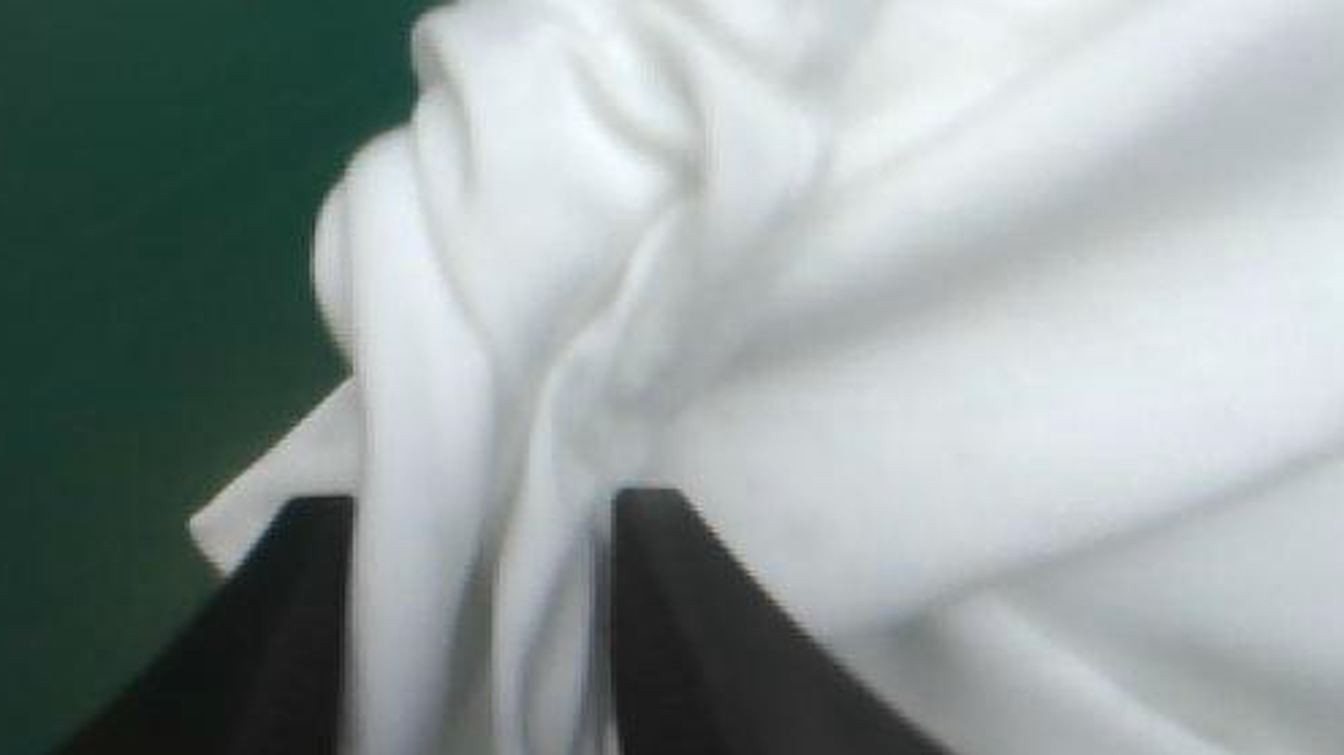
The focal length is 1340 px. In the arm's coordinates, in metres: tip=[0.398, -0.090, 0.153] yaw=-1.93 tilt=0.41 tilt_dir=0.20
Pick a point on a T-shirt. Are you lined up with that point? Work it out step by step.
T-shirt: at (921, 194)
Spot straight below the gripper: (492, 587)
Error right in the image: about 0.039 m
Error up in the image: about 0.034 m
Image right, in the arm's axes = (cos(yaw), sin(yaw)) = (cos(-1.93), sin(-1.93)) = (-0.352, -0.936)
Image up, in the arm's axes = (-sin(yaw), cos(yaw)) = (0.936, -0.352)
Move = error right * image right + error up * image up = 0.039 * (-0.352, -0.936) + 0.034 * (0.936, -0.352) = (0.018, -0.048) m
New position = tip + move = (0.398, -0.090) + (0.018, -0.048) = (0.416, -0.138) m
Distance to move = sqrt(0.018^2 + (-0.048)^2) = 0.051 m
Lined up (within 0.02 m)? 0.051 >= 0.02, so no
